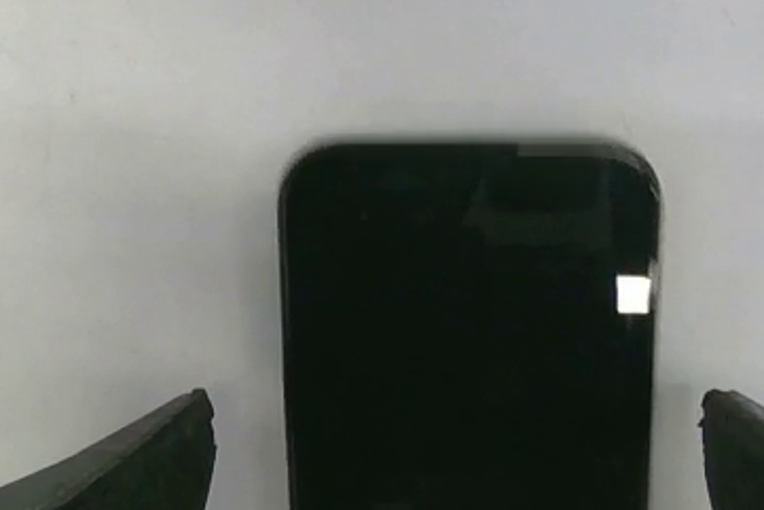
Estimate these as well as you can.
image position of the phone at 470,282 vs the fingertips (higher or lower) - higher
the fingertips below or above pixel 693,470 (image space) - above
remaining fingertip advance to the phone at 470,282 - 2.1 cm
